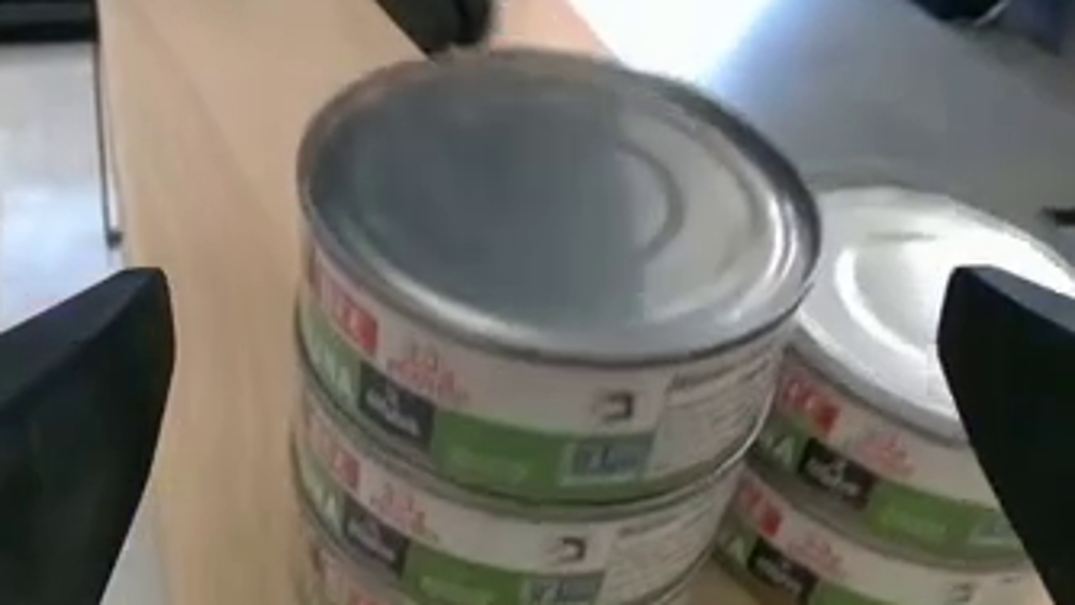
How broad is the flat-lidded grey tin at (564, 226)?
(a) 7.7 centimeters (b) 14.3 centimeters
(a)
